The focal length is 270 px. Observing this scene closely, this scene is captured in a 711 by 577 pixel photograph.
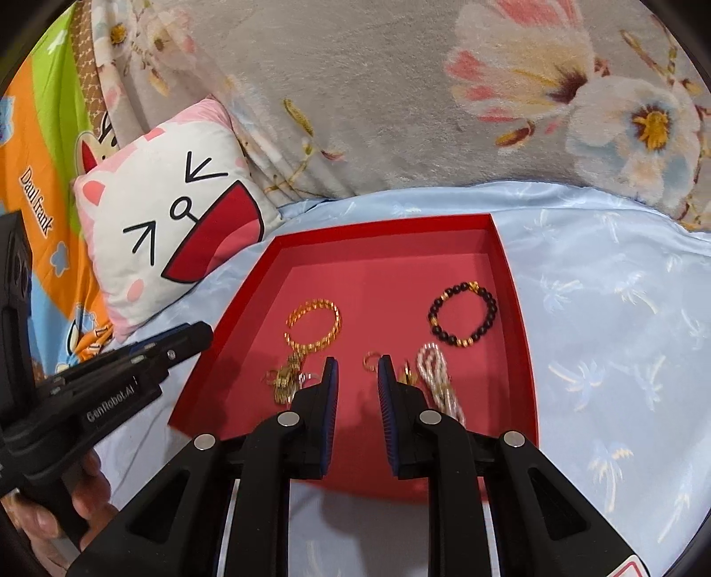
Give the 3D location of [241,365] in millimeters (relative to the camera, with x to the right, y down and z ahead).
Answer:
(-112, 65, 246)

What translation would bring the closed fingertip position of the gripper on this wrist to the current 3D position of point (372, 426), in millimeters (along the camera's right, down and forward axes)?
(10, 53, 50)

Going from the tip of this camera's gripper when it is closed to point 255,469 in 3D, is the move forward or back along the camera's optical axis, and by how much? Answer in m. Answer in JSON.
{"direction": "back", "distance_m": 0.074}

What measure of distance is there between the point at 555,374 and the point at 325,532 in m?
0.195

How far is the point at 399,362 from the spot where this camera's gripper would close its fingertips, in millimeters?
88

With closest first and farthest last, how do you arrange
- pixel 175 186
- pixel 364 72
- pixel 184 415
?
pixel 184 415
pixel 364 72
pixel 175 186

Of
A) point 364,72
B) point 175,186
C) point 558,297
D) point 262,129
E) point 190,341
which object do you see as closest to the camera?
point 190,341

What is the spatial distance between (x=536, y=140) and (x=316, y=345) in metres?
0.337

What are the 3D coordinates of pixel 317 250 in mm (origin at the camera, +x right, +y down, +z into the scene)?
(-47, -56, 317)

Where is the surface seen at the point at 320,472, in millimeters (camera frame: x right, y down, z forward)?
(-10, 48, 65)

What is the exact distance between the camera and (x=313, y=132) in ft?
1.144

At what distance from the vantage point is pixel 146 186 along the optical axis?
1.000ft

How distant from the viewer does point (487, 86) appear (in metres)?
0.208

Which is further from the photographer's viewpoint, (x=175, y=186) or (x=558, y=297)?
(x=175, y=186)

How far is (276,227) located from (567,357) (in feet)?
1.405

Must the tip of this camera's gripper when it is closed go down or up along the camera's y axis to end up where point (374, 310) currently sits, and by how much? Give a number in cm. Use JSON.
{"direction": "up", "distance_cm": 2.6}

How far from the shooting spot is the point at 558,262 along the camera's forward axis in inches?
8.51

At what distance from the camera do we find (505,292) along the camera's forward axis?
0.193 metres

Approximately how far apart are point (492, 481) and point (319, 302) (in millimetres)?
235

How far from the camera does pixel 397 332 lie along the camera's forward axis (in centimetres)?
23.2

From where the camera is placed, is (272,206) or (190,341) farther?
(272,206)

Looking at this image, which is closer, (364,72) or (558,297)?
(558,297)

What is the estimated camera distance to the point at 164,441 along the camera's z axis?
0.196 metres

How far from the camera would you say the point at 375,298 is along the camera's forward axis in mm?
266

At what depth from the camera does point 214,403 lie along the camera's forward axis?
20.7cm

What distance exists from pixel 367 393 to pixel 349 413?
21mm

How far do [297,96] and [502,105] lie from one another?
26.6 centimetres
